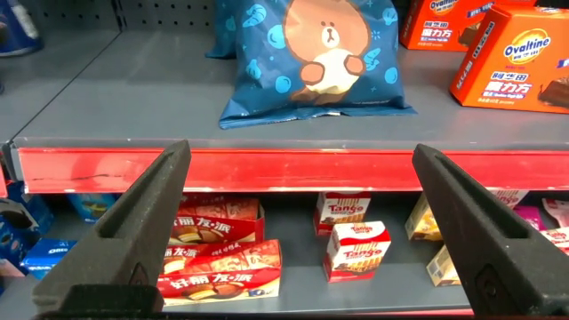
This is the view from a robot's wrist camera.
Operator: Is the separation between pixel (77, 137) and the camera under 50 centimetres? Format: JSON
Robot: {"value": true}
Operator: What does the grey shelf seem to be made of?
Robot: It seems to be made of painted metal.
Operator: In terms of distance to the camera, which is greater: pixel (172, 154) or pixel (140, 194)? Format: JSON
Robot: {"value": "pixel (172, 154)"}
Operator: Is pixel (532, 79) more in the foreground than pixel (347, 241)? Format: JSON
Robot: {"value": true}
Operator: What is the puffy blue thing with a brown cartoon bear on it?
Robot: A sealed snack bag
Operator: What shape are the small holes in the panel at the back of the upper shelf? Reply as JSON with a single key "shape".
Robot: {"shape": "round"}
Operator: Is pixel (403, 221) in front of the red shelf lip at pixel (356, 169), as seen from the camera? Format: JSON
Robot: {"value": false}
